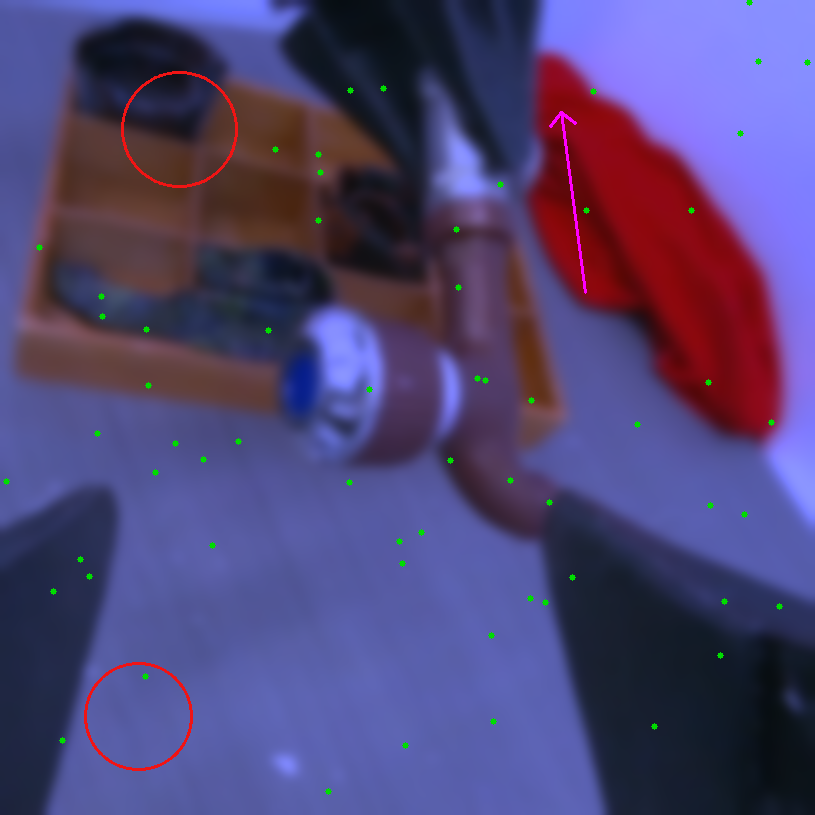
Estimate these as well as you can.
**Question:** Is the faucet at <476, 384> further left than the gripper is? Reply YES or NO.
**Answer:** NO

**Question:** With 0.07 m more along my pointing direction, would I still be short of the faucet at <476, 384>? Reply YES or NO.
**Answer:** NO

